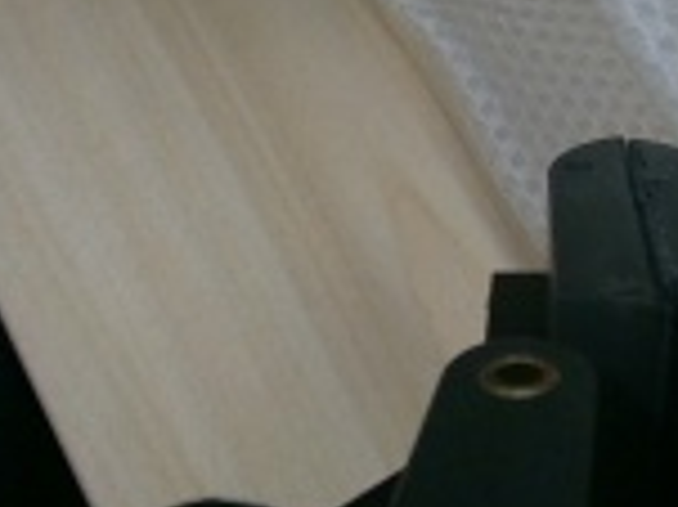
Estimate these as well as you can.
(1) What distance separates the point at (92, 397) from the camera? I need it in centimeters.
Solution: 17.4
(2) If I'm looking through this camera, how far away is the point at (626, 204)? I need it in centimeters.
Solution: 8.2
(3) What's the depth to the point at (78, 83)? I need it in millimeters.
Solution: 188
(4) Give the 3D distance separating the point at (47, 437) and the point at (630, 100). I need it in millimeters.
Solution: 120
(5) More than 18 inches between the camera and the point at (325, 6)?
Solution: No
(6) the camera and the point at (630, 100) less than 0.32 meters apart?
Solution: Yes
